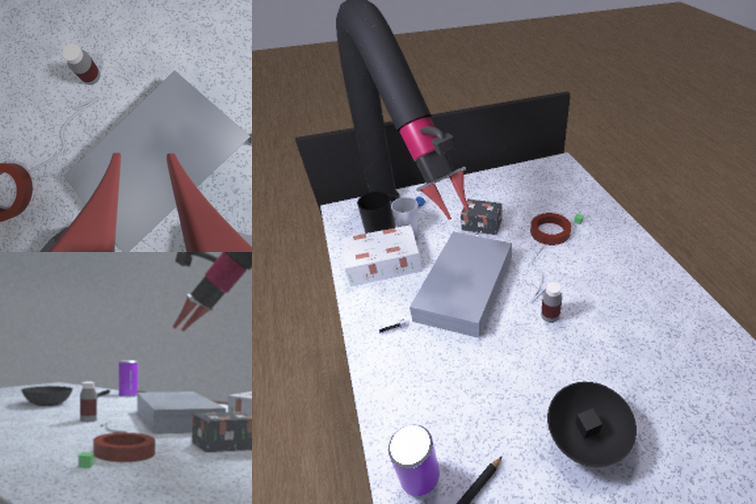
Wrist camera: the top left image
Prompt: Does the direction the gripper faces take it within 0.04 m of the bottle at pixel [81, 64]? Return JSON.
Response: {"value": false}

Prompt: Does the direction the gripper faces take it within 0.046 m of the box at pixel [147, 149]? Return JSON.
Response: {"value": false}

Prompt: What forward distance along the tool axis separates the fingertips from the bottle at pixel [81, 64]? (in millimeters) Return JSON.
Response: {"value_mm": 226}

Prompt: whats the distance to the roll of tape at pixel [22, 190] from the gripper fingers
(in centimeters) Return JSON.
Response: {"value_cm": 32.1}

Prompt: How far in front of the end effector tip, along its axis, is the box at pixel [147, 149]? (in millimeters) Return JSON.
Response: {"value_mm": 135}

